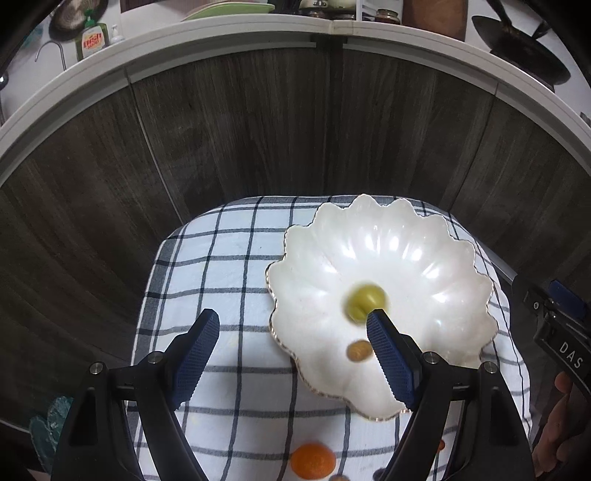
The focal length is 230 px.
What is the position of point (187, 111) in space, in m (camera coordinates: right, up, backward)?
(-0.175, 0.234, -0.299)

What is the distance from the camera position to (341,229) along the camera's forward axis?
30.9cm

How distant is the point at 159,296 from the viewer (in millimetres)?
285

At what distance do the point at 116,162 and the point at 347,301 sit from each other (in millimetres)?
402

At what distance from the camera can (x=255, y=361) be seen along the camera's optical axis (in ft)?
0.79

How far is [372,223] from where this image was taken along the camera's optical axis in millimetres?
312

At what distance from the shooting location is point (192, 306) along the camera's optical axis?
0.923 feet

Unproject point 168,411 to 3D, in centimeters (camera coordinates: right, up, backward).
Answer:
(-3.6, -4.7, -4.7)

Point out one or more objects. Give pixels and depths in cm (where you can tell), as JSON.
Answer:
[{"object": "white bowl", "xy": [436, 266], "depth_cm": 28.4}, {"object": "cloth", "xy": [222, 266], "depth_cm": 32.0}, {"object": "green fruit", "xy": [365, 302], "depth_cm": 25.1}, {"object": "orange", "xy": [313, 463]}]

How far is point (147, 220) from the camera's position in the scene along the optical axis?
365 mm

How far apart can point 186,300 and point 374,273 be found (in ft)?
0.87

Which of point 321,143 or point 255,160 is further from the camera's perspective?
point 321,143

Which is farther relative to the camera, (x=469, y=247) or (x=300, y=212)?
(x=300, y=212)

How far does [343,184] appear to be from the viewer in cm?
64.7

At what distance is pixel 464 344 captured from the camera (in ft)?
0.65

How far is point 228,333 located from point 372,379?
180 millimetres

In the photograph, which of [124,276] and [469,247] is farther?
[124,276]

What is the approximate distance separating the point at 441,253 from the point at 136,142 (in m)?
0.50
